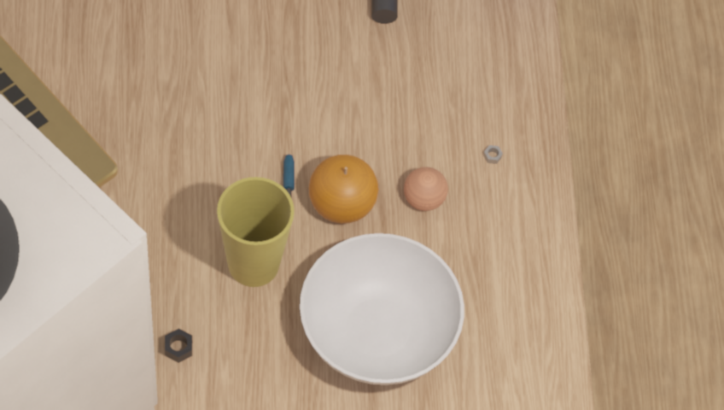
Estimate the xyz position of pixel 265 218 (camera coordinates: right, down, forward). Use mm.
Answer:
(-90, 12, 1865)

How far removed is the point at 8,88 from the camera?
1957 millimetres

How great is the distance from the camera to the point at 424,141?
197.3 cm

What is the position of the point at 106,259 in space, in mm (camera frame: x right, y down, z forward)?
(-194, 41, 1512)

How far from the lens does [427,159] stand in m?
1.964

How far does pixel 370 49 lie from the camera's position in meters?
2.019

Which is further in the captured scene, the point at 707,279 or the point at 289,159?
the point at 707,279

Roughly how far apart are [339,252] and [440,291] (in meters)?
0.102

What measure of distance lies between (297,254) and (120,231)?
402mm

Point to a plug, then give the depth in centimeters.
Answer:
(289,173), 193.3 centimeters

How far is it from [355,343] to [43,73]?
423 millimetres

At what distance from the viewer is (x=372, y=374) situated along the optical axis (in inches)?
72.29

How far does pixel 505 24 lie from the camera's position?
80.50 inches

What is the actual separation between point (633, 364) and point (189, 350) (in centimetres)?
93.2

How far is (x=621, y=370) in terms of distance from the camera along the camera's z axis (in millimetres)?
2604

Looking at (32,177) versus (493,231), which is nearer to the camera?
(32,177)

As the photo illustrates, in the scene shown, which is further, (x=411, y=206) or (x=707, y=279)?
(x=707, y=279)

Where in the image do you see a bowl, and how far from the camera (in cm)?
(382, 308), 187.9 cm

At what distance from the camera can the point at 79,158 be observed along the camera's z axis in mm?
1925
